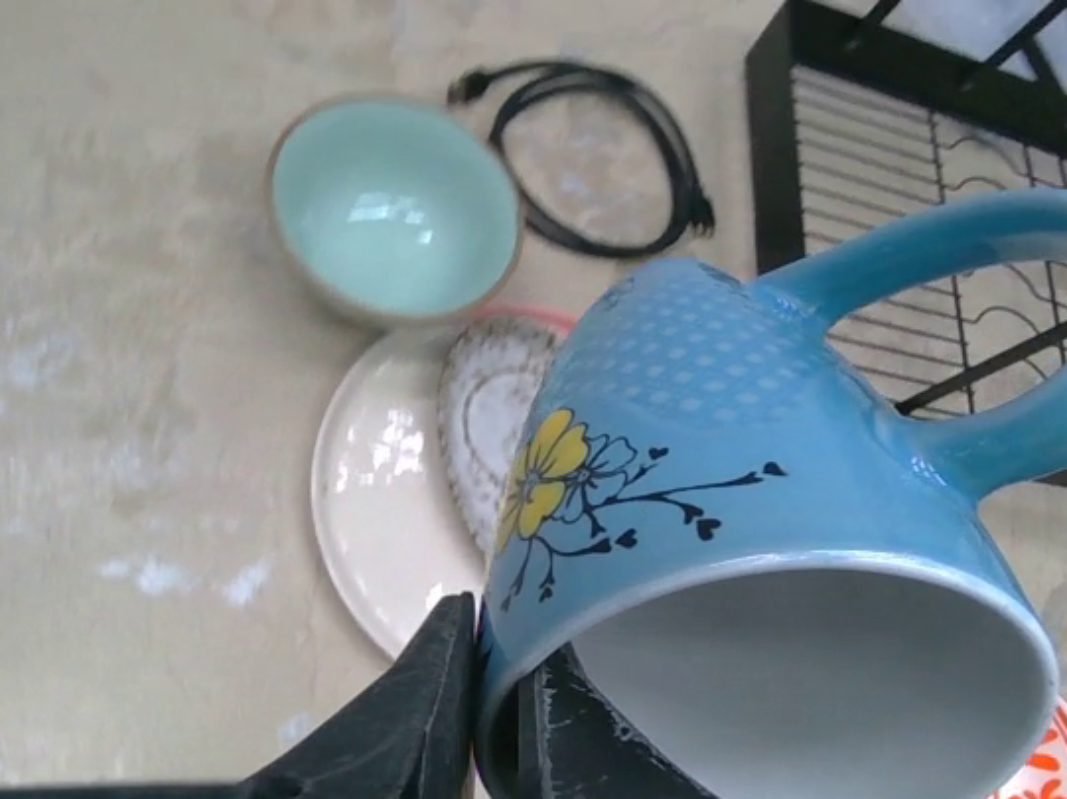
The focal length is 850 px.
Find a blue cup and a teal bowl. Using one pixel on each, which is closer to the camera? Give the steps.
Blue cup: at (748, 551), depth ~ 10.1 cm
Teal bowl: at (393, 196), depth ~ 42.4 cm
Compare the depths: 10.1 < 42.4
Answer: blue cup
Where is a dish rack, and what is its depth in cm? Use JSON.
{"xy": [1014, 129], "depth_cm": 62.1}
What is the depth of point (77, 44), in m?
0.429
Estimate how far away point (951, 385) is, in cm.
42.2
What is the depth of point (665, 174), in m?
0.534
